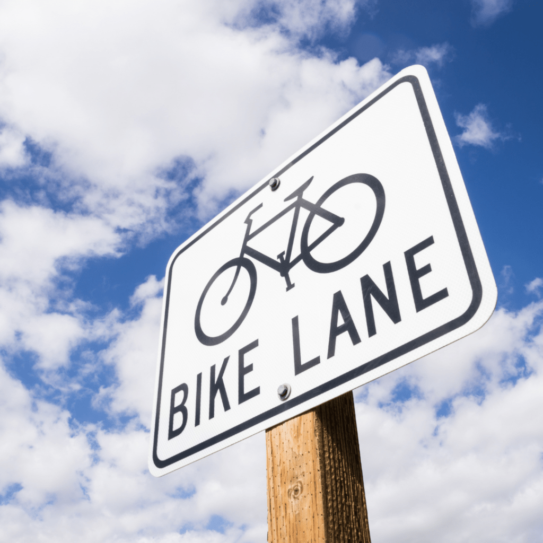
What depth would a depth sensor at the camera report for the bicycle pictogram? Roughly is fine. Estimated at 0.96 meters.
